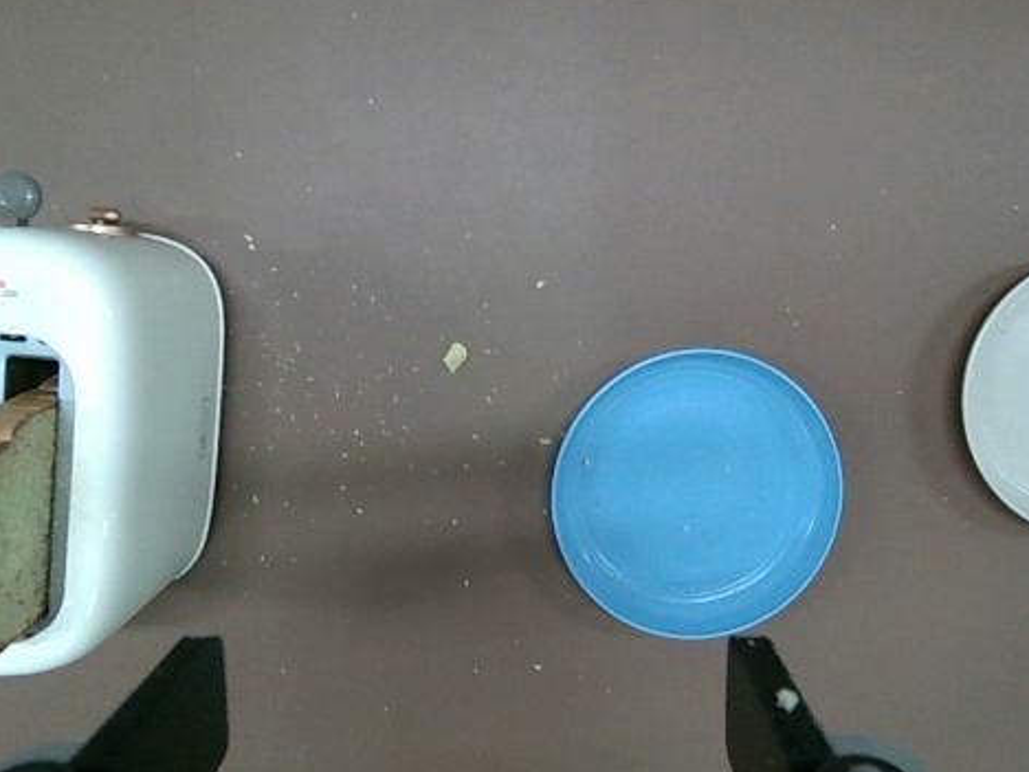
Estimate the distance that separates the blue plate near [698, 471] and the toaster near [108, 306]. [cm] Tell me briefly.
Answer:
The straight-line distance between the blue plate near [698, 471] and the toaster near [108, 306] is 38 centimetres.
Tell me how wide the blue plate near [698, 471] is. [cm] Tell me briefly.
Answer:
The estimated width of the blue plate near [698, 471] is 20 centimetres.
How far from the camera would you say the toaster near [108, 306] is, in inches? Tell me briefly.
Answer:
Measured from the camera, the toaster near [108, 306] is 16 inches away.
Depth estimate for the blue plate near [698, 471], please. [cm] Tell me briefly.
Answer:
The estimated depth of the blue plate near [698, 471] from the camera is 59 centimetres.
